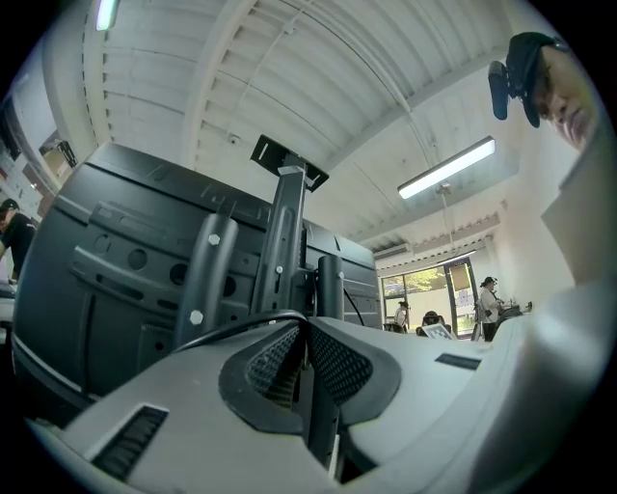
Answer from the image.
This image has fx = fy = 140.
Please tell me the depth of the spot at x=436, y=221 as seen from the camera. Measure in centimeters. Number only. 255.0
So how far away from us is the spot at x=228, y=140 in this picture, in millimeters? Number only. 1286
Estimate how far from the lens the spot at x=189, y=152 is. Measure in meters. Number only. 1.185
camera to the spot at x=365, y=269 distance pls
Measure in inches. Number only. 23.9
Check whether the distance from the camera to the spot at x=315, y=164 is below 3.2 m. yes
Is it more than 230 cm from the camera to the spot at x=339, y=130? no
